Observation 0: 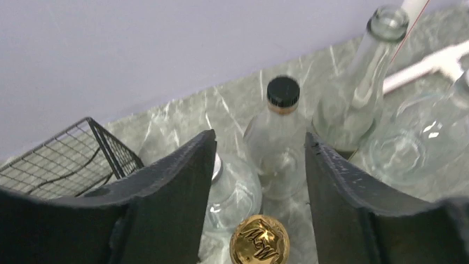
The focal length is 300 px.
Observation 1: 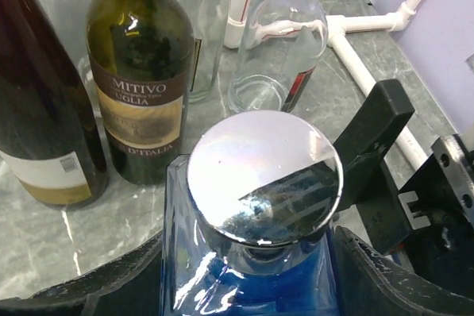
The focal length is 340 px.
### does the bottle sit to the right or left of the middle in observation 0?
right

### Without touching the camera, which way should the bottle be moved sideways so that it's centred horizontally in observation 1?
right

